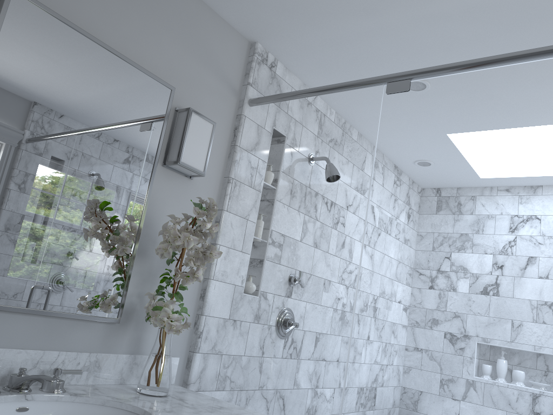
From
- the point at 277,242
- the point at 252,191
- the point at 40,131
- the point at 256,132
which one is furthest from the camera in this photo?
the point at 256,132

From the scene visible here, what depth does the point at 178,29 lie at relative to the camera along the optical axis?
206 centimetres

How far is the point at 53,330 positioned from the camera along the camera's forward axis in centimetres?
162

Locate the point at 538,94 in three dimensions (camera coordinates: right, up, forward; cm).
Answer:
(298, 128, 544)

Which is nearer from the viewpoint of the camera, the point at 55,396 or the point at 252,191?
the point at 55,396

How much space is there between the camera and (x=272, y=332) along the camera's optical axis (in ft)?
16.0

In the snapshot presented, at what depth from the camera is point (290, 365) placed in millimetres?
4698

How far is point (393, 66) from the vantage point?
2442 mm

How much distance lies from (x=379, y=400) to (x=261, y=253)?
2.01 metres

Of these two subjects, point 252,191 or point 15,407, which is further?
point 252,191

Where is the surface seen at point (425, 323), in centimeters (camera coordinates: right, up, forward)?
(177, -138, 569)

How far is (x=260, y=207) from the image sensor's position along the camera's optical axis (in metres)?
5.91

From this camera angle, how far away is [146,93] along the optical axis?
1898mm

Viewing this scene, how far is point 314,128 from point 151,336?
4.89 m

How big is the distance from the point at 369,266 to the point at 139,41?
4.40 metres

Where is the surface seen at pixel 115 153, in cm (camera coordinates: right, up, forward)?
(-60, 20, 179)

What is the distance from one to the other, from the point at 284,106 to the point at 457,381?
13.1ft

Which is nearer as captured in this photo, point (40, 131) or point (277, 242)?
point (40, 131)

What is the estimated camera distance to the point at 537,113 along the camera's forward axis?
552cm

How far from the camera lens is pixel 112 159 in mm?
1774

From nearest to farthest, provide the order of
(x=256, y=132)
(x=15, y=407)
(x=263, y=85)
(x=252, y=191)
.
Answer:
(x=15, y=407)
(x=263, y=85)
(x=252, y=191)
(x=256, y=132)

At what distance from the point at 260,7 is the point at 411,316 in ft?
15.2

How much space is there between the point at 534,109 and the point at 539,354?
272cm
